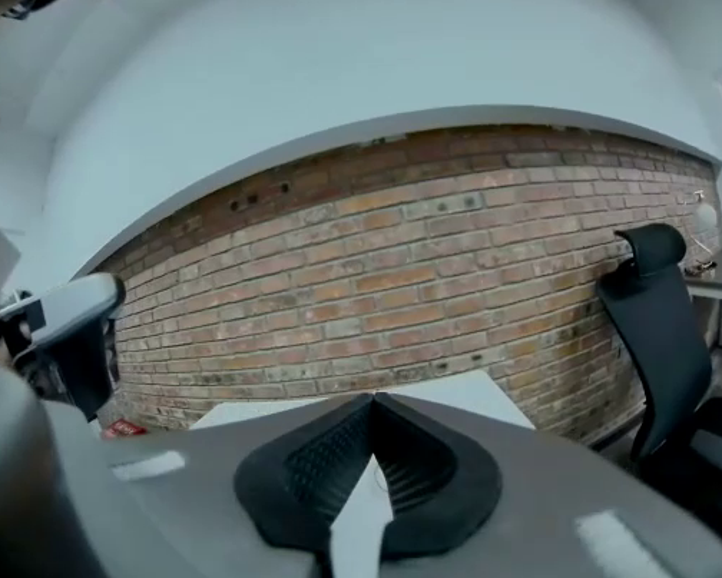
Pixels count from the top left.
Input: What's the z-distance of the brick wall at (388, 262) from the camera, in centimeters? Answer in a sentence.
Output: The brick wall at (388, 262) sits about 62.2 centimeters away.
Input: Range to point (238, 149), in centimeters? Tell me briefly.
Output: Around 51.1 centimeters.
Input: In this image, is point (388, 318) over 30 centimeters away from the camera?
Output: yes
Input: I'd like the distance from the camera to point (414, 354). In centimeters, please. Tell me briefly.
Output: About 63.3 centimeters.
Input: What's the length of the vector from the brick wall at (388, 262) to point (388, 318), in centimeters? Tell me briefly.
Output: 16.6 centimeters or so.
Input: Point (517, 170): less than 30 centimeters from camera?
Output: no
